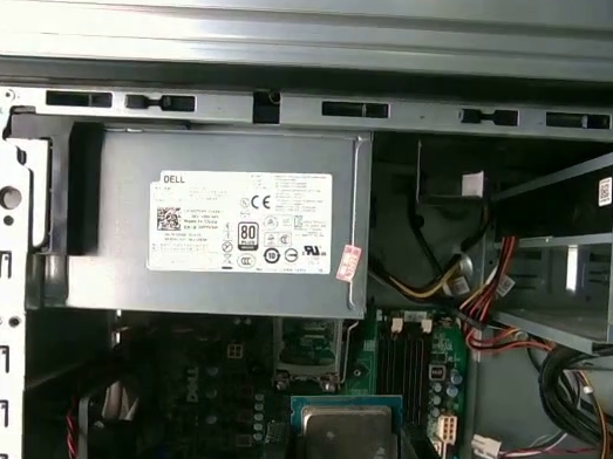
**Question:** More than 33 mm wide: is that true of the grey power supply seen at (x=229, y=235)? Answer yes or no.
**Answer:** Yes

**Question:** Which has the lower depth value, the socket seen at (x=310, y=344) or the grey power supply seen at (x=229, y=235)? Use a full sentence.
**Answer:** Comparing how far the socket seen at (x=310, y=344) and the grey power supply seen at (x=229, y=235) are from the camera, the nearer is the grey power supply.

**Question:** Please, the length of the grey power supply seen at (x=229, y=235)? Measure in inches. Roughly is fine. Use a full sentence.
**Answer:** At full length, the grey power supply seen at (x=229, y=235) measures close to 5 in.

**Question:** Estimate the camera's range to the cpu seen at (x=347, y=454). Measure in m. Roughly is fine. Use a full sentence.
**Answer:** The cpu seen at (x=347, y=454) has a depth from the camera of 0.15 m.

